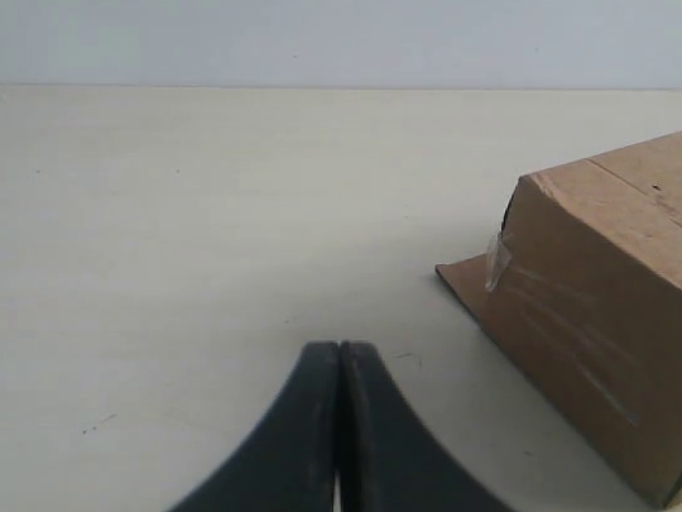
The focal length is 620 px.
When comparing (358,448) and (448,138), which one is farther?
(448,138)

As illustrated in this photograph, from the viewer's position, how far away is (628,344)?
0.28 metres

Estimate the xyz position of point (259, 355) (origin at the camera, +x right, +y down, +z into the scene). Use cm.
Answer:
(-4.7, 5.7, 36.3)

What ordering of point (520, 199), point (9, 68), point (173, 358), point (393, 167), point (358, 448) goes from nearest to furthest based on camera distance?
point (358, 448) < point (520, 199) < point (173, 358) < point (393, 167) < point (9, 68)

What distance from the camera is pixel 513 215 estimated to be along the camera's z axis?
12.86 inches

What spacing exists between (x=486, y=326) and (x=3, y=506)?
0.27 meters

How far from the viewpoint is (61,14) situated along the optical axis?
2.025ft

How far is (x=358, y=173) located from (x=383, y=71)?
18.9cm

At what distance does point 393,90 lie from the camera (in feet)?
2.21

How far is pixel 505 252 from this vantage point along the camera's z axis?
1.117 ft

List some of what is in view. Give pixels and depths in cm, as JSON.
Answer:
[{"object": "table", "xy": [128, 263], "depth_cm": 42.9}]

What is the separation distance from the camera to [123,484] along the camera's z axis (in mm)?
300

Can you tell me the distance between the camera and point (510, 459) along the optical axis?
1.027 feet

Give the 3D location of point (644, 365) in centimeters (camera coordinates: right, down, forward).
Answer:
(13.3, 4.8, 27.8)

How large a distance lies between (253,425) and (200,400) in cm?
3.4

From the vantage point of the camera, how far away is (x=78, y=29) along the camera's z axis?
2.059 ft

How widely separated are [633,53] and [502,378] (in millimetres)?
473

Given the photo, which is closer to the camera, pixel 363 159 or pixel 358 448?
pixel 358 448
